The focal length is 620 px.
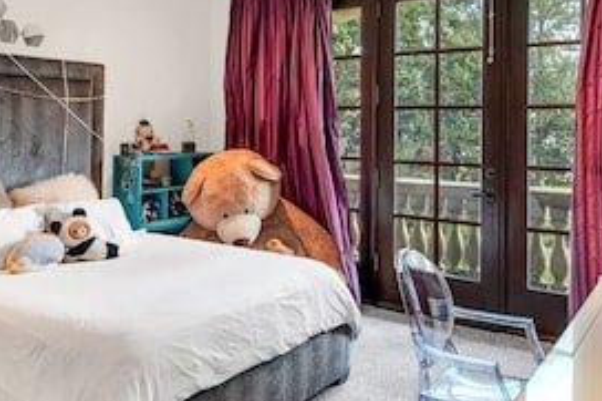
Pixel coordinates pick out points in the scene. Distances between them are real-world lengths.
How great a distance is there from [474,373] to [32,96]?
2.81m

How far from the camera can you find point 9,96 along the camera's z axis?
3.44 meters

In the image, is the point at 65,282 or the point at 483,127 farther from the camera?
the point at 483,127

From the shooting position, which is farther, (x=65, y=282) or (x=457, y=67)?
(x=457, y=67)

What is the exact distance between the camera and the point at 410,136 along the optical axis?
4006 mm

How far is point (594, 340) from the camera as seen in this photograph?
1837 mm

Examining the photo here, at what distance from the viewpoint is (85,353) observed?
1.98 m

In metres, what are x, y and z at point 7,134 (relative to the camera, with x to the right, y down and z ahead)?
(-1.68, -0.39, 3.45)

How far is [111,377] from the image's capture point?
6.29 feet

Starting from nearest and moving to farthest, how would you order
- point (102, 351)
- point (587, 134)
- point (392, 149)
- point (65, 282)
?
point (102, 351), point (65, 282), point (587, 134), point (392, 149)

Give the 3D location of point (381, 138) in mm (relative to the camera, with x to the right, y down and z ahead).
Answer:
(534, -430, 4122)

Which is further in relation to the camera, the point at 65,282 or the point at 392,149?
the point at 392,149

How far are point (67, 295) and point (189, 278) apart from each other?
1.65 ft

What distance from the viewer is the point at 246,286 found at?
2.59 m

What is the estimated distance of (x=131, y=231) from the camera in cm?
350

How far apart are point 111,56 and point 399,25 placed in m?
1.92

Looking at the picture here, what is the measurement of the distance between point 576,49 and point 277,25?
1917 mm

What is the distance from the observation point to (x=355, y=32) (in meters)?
4.19

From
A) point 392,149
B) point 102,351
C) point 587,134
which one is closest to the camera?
point 102,351

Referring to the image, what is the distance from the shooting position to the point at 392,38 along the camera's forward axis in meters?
4.01

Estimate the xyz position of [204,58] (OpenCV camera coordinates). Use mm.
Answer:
(-754, -1118, 4702)

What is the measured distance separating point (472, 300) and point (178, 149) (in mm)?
2290

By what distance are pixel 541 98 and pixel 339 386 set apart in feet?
6.29
